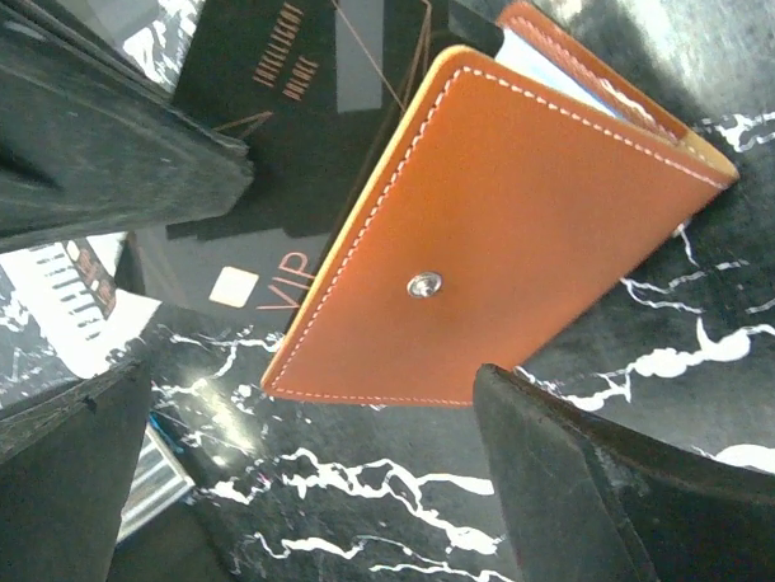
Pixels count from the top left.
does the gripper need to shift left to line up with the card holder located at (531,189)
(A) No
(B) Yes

(A) No

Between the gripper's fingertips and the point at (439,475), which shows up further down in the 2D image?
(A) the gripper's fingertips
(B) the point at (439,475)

(B) the point at (439,475)

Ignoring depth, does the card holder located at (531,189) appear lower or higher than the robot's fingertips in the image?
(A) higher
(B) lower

(A) higher

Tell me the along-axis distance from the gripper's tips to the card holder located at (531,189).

12 mm

